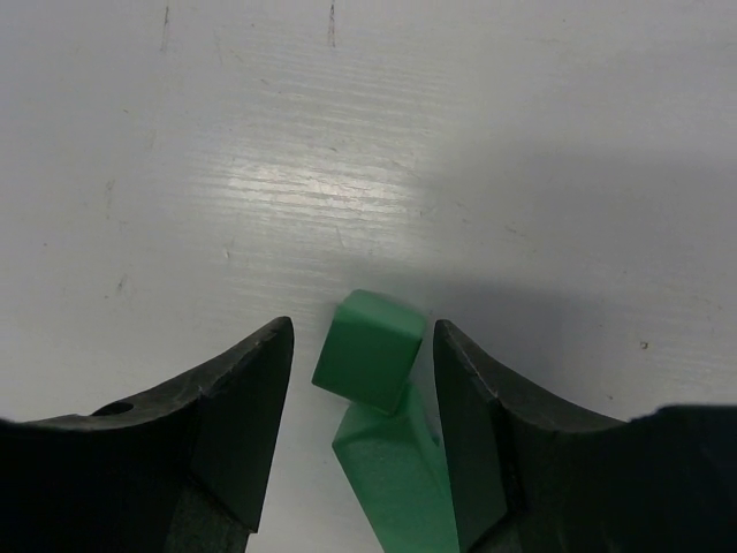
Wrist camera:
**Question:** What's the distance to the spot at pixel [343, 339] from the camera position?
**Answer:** Around 14.6 centimetres.

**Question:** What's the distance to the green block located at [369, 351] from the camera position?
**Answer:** Around 14.5 centimetres.

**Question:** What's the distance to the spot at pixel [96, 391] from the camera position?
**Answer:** Around 19.3 centimetres.

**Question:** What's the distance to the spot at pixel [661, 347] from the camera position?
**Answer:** Around 15.9 centimetres.

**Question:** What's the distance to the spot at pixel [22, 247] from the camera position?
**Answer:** Around 18.8 centimetres.

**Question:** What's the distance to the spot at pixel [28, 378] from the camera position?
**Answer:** Around 19.7 centimetres.

